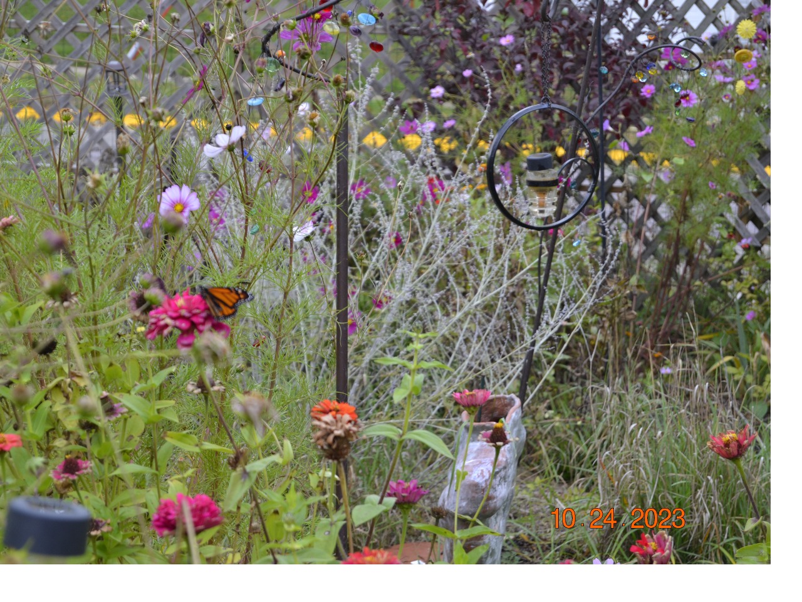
To fit around the black metal ring, the fingers should spread 0.18 m.
At its longest, the red zinnia flower at (197, 512) measures roughly 0.06 m.
The actual distance between the red zinnia flower at (197, 512) and the weathered pottery vessel at (482, 475) is close to 0.68 m.
